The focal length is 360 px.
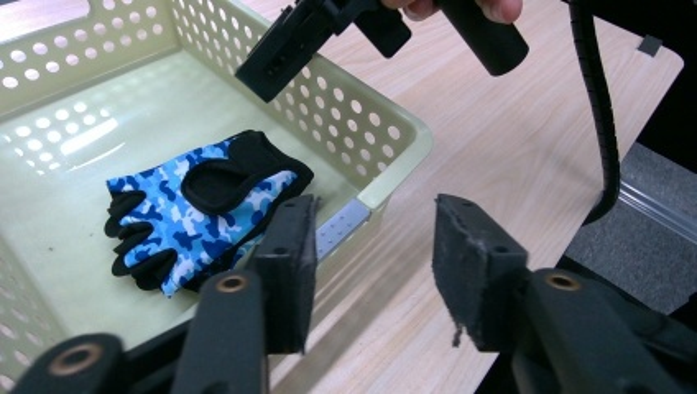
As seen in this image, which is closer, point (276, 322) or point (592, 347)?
point (592, 347)

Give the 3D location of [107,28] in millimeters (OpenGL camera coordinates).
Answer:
(-200, 140, -293)

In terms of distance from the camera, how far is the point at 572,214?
0.283 metres

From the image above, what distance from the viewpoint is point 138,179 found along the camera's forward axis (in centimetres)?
22.8

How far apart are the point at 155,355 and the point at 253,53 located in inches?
6.05

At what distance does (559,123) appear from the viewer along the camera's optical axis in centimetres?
34.7

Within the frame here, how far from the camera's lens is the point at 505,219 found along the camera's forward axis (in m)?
0.272

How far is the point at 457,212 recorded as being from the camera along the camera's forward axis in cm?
8.8

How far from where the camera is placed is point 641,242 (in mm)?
1078

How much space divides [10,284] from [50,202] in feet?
0.226

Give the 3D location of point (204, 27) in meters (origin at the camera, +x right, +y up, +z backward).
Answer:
(-0.119, 0.141, -0.293)

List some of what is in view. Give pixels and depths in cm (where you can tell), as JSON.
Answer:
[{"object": "pale yellow perforated basket", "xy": [395, 156]}, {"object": "blue camouflage fingerless glove", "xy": [193, 214], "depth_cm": 21.2}]

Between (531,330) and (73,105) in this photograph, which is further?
(73,105)

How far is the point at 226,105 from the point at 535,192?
26.9 centimetres

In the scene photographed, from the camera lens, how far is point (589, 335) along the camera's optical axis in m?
0.054

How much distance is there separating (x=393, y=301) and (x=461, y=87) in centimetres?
23.9

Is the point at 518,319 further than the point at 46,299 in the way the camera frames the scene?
No

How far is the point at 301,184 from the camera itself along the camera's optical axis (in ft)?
0.793
